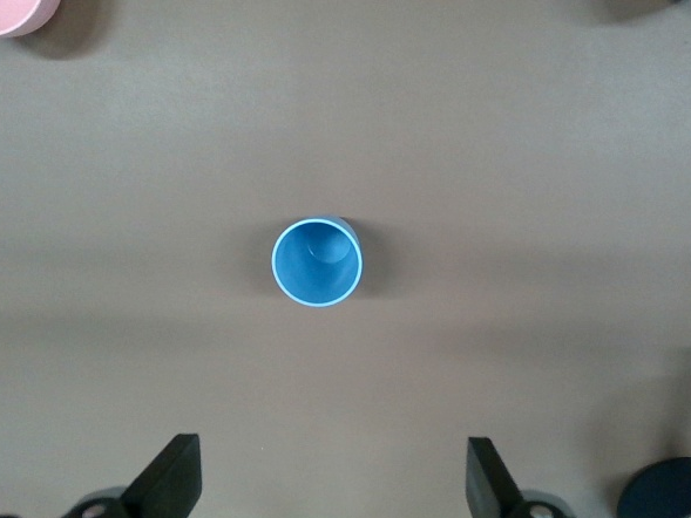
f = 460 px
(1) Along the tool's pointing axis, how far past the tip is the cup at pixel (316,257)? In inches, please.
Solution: Around 13.3in
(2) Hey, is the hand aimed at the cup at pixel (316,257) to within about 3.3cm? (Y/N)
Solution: N
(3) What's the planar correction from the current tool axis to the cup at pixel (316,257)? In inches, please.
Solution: Left 1.7in, then up 1.9in
